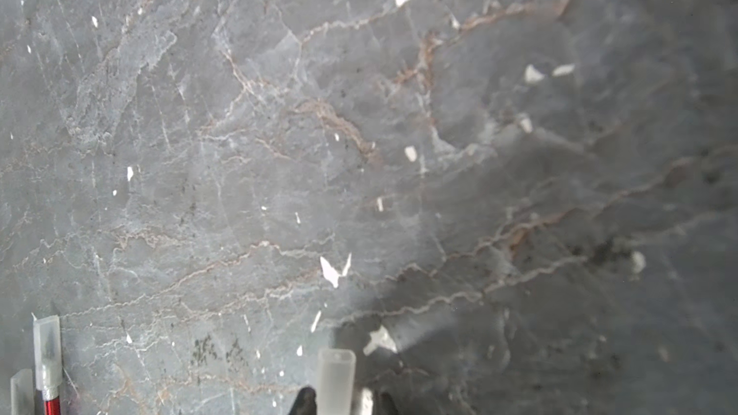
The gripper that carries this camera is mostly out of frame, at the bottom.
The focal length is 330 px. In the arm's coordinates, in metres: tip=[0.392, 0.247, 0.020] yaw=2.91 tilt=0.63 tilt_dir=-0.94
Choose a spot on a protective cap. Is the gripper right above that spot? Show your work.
Protective cap: pixel (335, 379)
Going straight down, the gripper lands at: (362, 388)
Gap right in the image ≈ -0.009 m
Gap up in the image ≈ 0.000 m
Image right, in the arm's axes = (cos(yaw), sin(yaw)) = (cos(2.91), sin(2.91)) = (-0.973, 0.230)
Image up, in the arm's axes = (-sin(yaw), cos(yaw)) = (-0.230, -0.973)
Move = gap right * image right + gap up * image up = -0.009 * (-0.973, 0.230) + 0.000 * (-0.230, -0.973) = (0.009, -0.002) m
Target = tip + move = (0.392, 0.247) + (0.009, -0.002) = (0.401, 0.245) m
Length of the move = sqrt(0.009^2 + (-0.002)^2) = 0.009 m
Lined up (within 0.02 m)? 0.009 < 0.02, so yes
